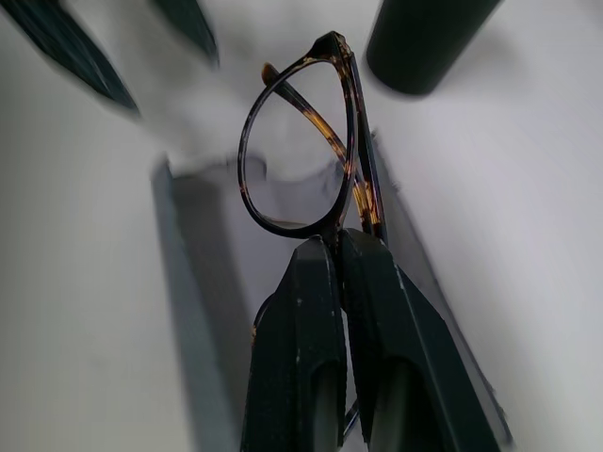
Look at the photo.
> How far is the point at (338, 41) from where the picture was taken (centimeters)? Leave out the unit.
11.6
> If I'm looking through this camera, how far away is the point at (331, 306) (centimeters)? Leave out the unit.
6.6
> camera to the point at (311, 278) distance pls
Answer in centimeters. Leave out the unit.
7.2
